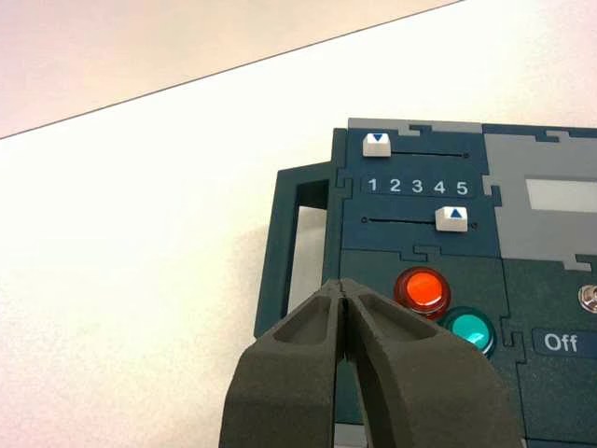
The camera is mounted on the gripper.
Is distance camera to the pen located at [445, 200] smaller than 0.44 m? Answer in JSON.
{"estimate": null}
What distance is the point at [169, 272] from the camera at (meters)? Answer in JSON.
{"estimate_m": 0.30}
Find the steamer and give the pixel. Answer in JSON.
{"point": null}
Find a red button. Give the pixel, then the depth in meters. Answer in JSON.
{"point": [422, 290], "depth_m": 0.23}
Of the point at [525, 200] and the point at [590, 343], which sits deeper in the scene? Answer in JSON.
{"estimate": "point at [525, 200]"}
